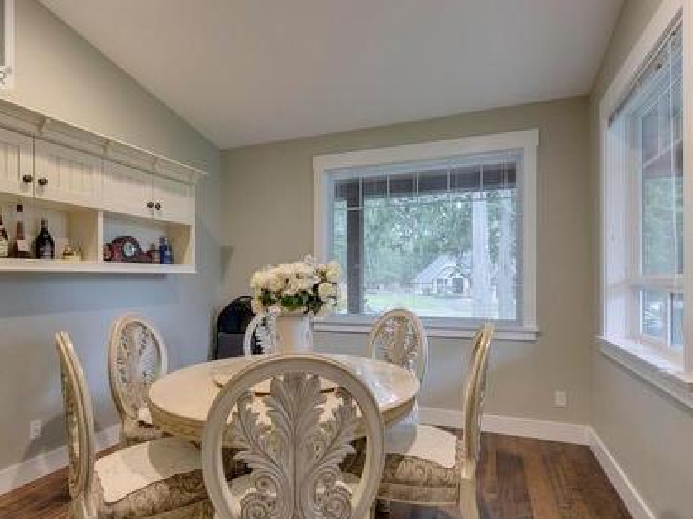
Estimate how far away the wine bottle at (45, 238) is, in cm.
257.4
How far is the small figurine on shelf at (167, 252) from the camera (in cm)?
347.7
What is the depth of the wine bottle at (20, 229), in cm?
246.8
